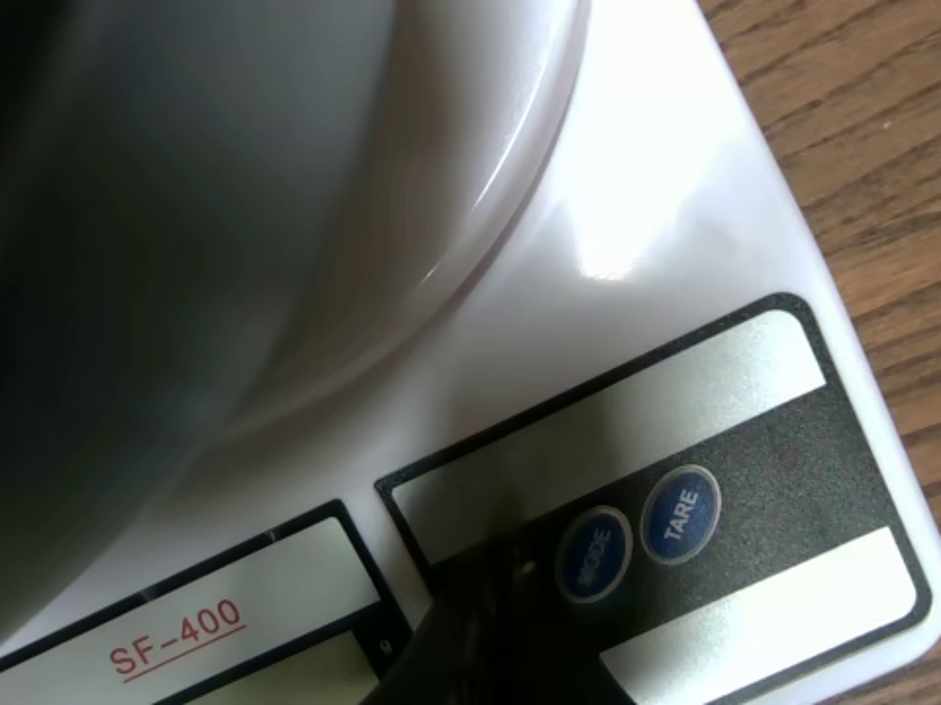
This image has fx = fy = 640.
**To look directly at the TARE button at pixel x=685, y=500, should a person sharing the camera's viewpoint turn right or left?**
right

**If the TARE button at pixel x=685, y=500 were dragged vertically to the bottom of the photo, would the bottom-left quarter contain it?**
no

